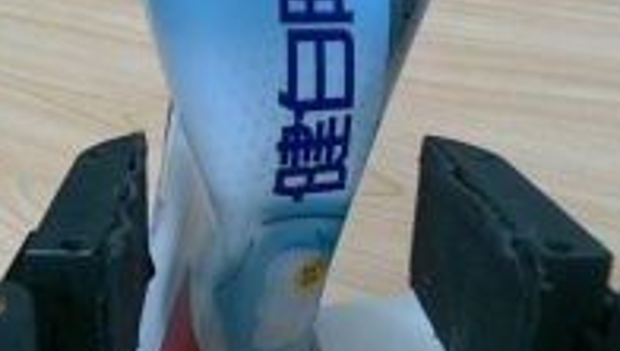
Question: what is distance between point (96, 80) and the toothpaste tube @ (298, 52)
a: 277mm
b: 497mm
c: 892mm
Answer: a

Question: Where along the depth axis is point (615, 74), counting from the camera?
a: 548mm
b: 317mm
Answer: b

Question: the depth at the toothpaste tube @ (298, 52)?
a: 35mm
b: 72mm
Answer: b

